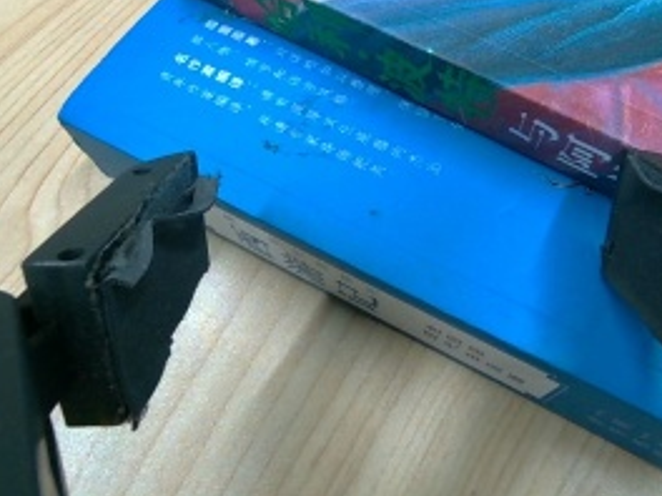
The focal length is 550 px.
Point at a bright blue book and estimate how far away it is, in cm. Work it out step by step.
Location: (432, 229)
Opposite edges: (421, 338), (517, 157)
Span in pixels = √((517 - 421)² + (338 - 157)²) = 205 px
Physical span ≈ 4.3 cm
Depth = focal length × physical span / span in pixels = 550 × 4.3 / 205 = 11.5 cm
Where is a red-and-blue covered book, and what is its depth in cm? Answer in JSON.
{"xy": [535, 11], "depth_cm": 10.8}
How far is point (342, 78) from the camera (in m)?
0.12
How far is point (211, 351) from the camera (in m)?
0.12
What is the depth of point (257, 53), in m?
0.12
